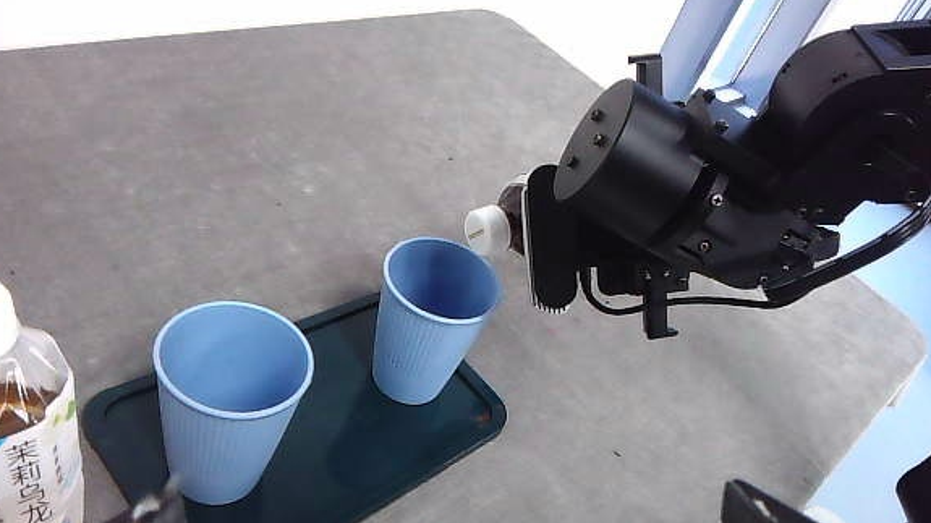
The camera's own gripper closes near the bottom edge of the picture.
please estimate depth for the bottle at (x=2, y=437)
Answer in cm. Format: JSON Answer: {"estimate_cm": 27.5}
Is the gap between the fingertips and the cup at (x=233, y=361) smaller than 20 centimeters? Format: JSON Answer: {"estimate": false}
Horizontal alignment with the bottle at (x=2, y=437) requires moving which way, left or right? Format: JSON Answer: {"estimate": "left"}
